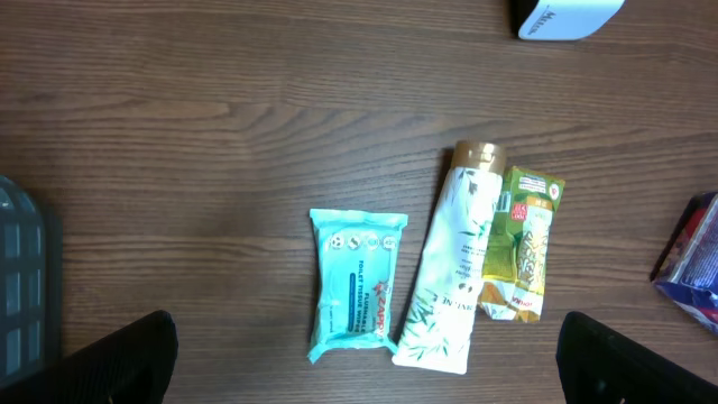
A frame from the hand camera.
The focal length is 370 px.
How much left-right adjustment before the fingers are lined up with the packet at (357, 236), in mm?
Left: 3 millimeters.
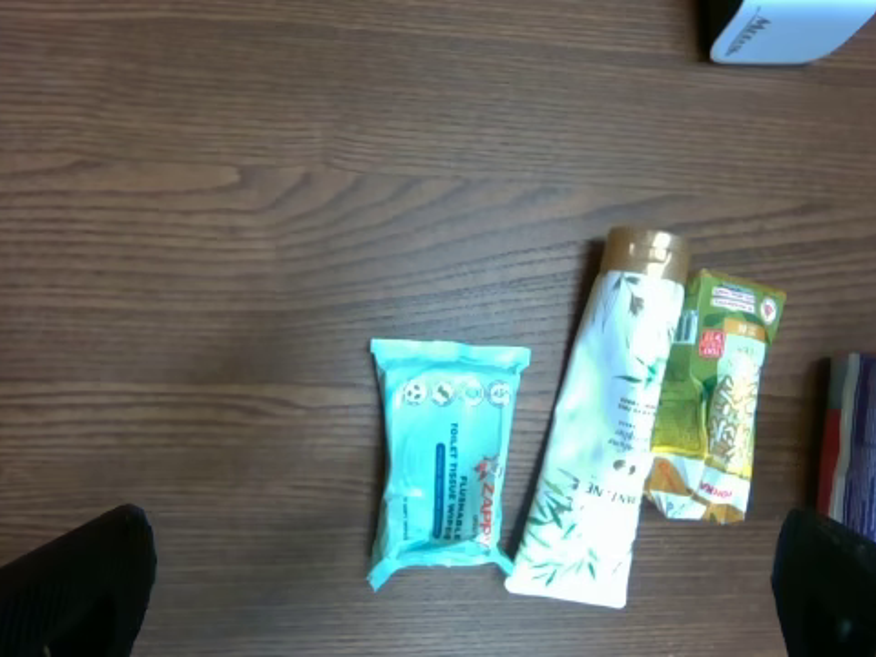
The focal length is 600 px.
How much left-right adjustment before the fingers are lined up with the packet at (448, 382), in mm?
Left: 3 millimeters.
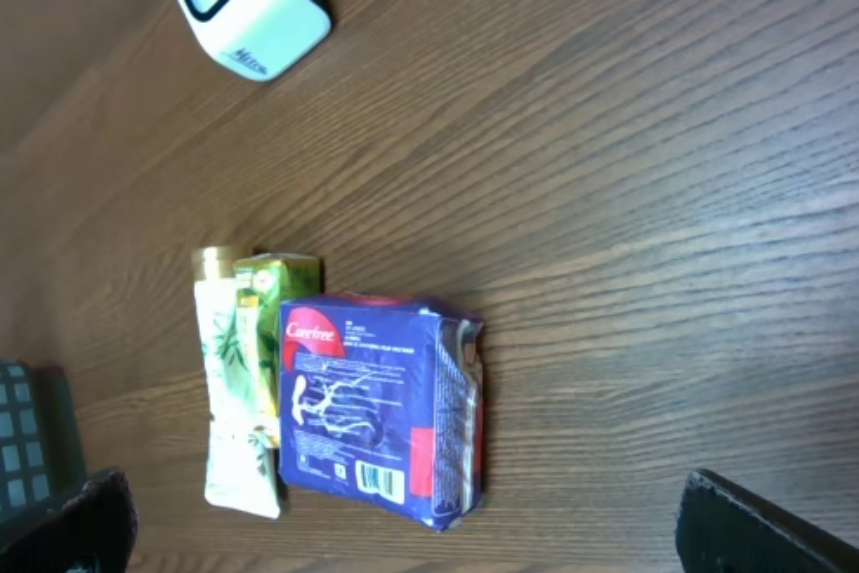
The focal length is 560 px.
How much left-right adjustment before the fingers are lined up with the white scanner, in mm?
Left: 102 millimeters.
